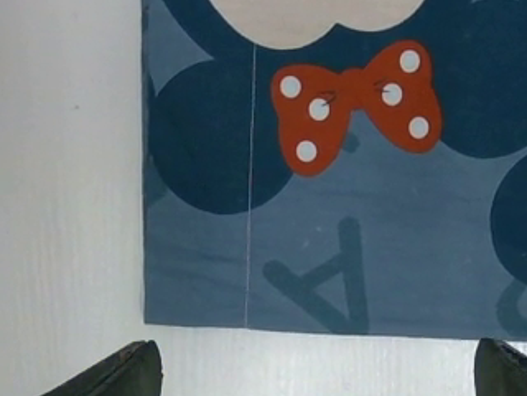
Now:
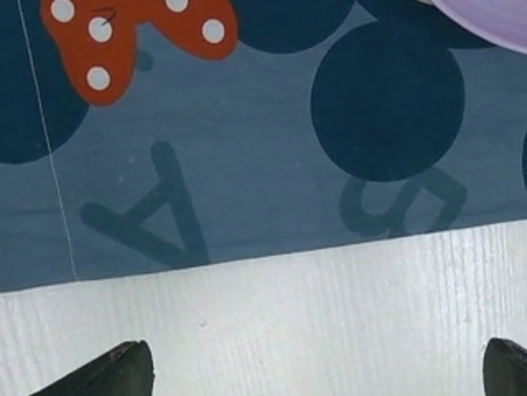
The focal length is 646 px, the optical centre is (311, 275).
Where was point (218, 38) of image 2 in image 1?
[421, 135]
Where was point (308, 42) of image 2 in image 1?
[501, 151]
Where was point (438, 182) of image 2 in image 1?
out of view
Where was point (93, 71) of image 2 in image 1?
[303, 144]
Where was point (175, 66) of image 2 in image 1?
[377, 153]
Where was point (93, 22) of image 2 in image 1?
[314, 101]
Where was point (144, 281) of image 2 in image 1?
[304, 339]
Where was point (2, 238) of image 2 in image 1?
[189, 277]
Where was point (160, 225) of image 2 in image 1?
[331, 292]
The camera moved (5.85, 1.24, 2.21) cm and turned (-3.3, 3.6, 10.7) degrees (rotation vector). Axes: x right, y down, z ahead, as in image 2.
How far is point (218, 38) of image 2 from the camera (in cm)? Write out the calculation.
Match in image 1: (421, 135)
Lens distortion: small
With the camera's turn undone = (421, 135) rotated by (3.3, -3.6, -10.7) degrees = (350, 82)
Shift in x = 350 - 218 = 132 px
Pixels from centre = 350 - 311 = 39 px
Depth = (focal length · move right - pixels from centre · move ahead) / shift = (646 · 5.85 - 39 · 2.21) / 132 = (3779.1 - 86.19) / 132 = 3692.91 / 132 = 28.0 cm
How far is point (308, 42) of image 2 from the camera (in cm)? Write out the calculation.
Match in image 1: (501, 151)
Lens distortion: small
With the camera's turn undone = (501, 151) rotated by (3.3, -3.6, -10.7) degrees = (431, 85)
Shift in x = 431 - 308 = 123 px
Pixels from centre = 431 - 311 = 120 px
Depth = (focal length · move right - pixels from centre · move ahead) / shift = (646 · 5.85 - 120 · 2.21) / 123 = (3779.1 - 265.2) / 123 = 3513.9 / 123 = 28.6 cm
